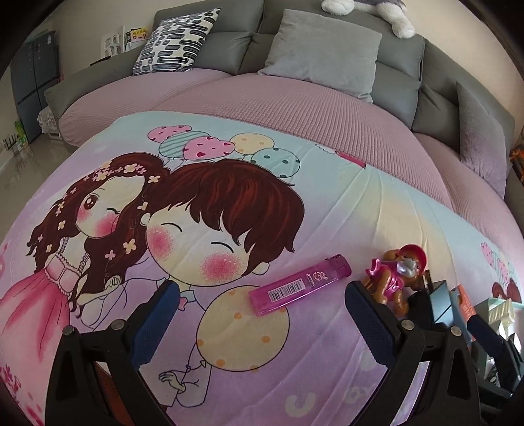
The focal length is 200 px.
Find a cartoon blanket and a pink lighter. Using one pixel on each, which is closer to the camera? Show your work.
Cartoon blanket: at (221, 207), depth ≈ 17.8 cm
Pink lighter: at (282, 292), depth ≈ 13.3 cm
Compare the depths: 13.3 < 17.8
Answer: pink lighter
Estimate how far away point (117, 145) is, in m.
0.226
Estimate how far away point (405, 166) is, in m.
0.308
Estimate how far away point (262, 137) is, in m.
0.264
